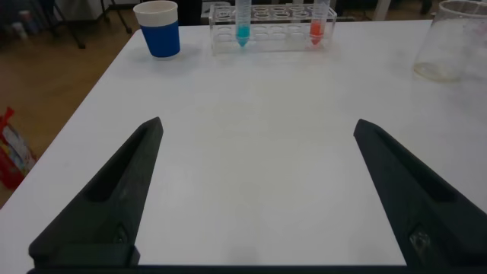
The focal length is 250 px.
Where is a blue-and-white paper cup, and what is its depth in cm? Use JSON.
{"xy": [163, 30], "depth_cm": 43.9}
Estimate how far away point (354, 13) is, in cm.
282.9
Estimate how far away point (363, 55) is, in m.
0.485
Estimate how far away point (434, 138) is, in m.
0.317
